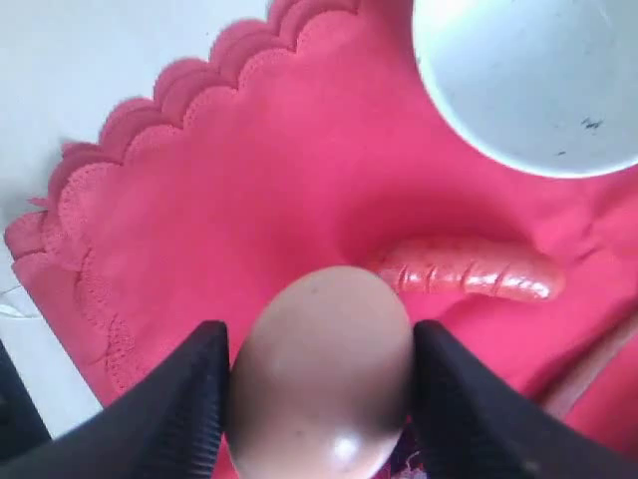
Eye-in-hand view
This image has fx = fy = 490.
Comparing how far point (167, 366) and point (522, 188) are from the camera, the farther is point (522, 188).
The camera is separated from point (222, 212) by twenty-six centimetres.
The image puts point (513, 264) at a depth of twenty-three centimetres.
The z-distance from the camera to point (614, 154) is twenty-one centimetres.
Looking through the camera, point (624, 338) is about twenty-five centimetres away.
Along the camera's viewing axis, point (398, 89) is twenty-six centimetres out.
